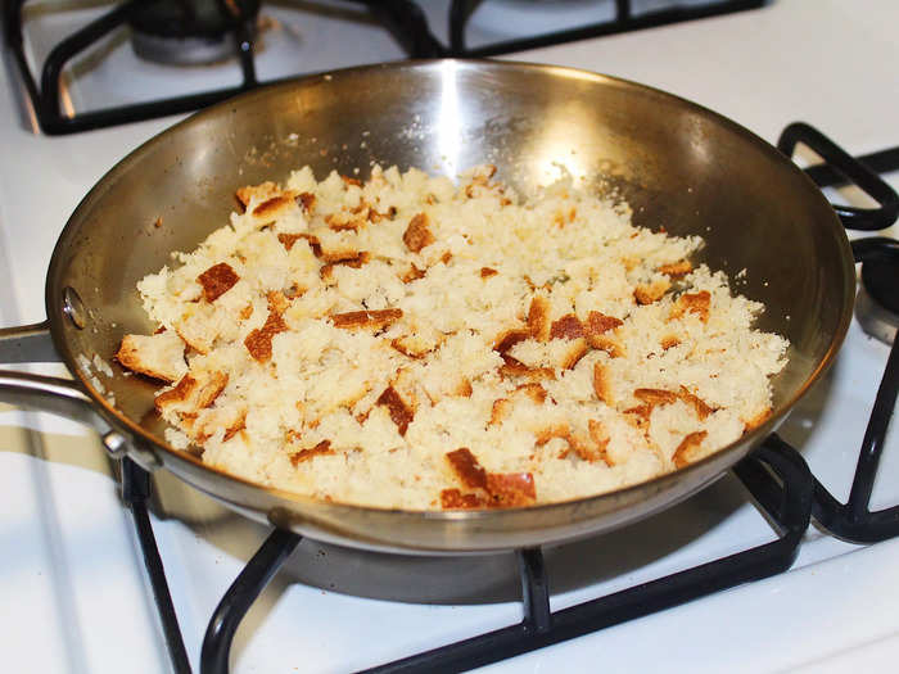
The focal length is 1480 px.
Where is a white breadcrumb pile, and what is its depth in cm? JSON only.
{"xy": [446, 345], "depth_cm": 54.9}
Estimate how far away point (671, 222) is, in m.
0.614
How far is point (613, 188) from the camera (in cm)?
63.2
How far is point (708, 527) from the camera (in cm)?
52.5
